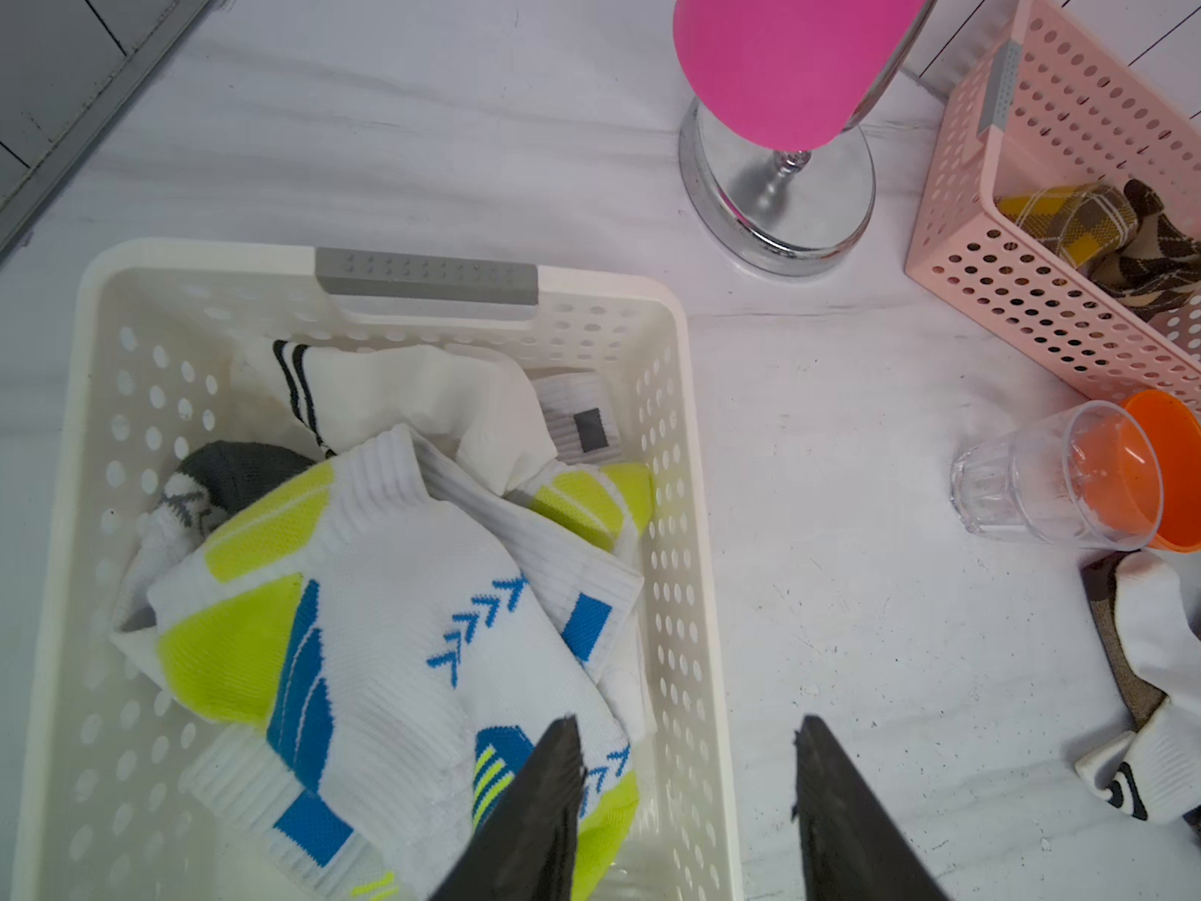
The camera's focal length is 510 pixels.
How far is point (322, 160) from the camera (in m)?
0.264
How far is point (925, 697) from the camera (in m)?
0.330
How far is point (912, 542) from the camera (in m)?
0.347
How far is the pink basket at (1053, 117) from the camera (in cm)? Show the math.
Actual size ≈ 22.7 cm
Edge pixels: (1039, 362), (1195, 130)
Apparent size = sqrt((1195 - 1039)^2 + (362 - 130)^2) = 280 px
Depth = focal length * actual size / apparent size = 510 * 22.7 / 280 = 41.3 cm
